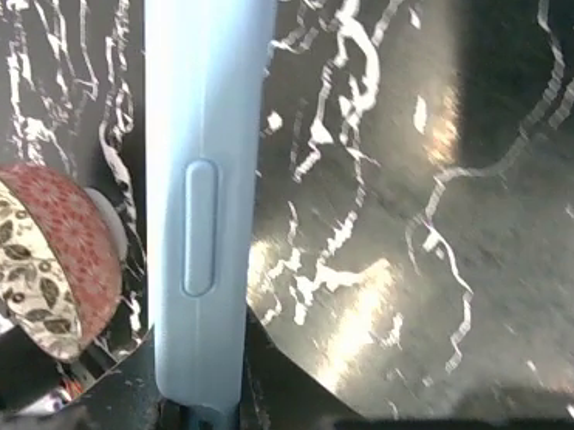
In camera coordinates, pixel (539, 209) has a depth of 0.175 m.
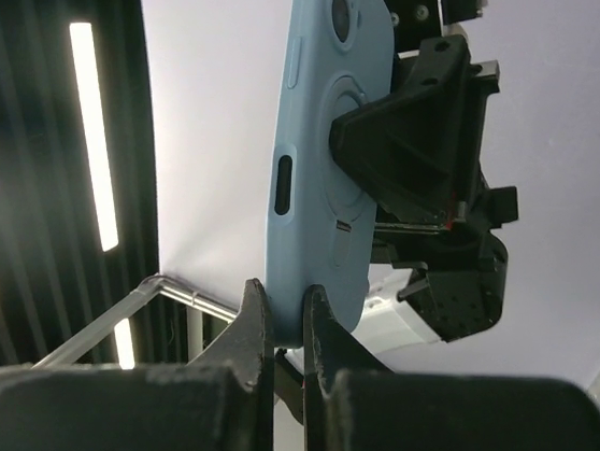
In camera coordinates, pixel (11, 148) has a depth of 1.628 m.
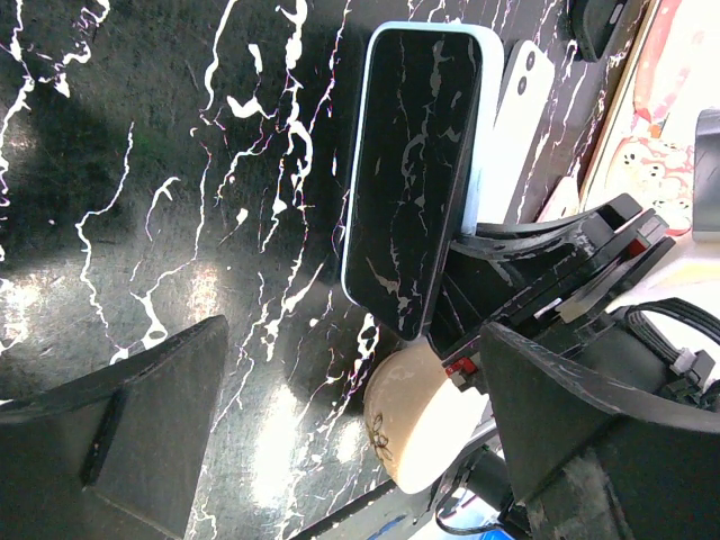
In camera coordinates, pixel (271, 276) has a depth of 0.232 m.
